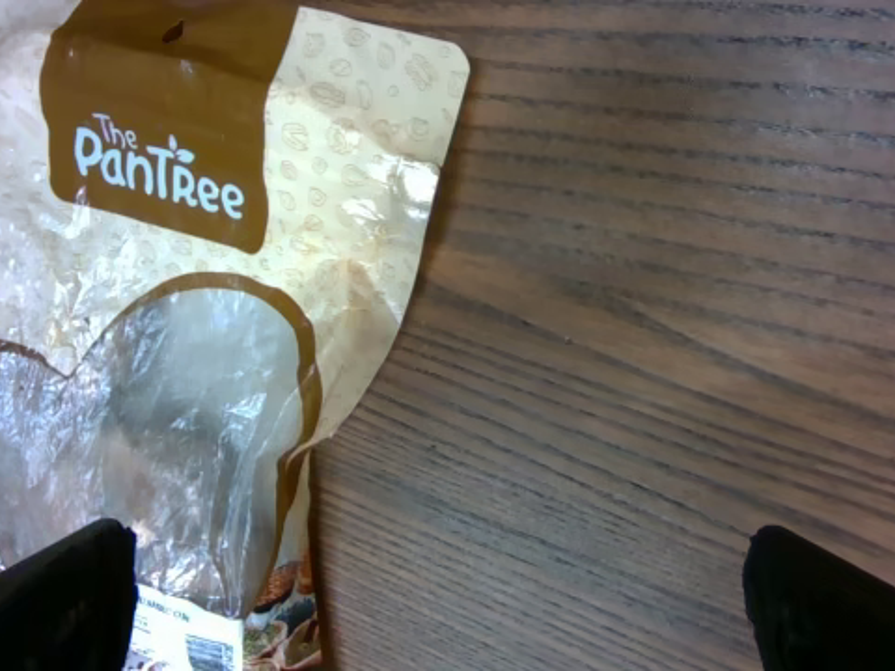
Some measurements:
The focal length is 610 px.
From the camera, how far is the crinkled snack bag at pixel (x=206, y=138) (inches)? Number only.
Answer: 6.0
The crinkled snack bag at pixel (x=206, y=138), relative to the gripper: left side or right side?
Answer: left
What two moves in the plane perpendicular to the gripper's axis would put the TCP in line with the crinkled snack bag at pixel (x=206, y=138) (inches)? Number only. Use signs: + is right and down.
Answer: (-2.5, -2.1)
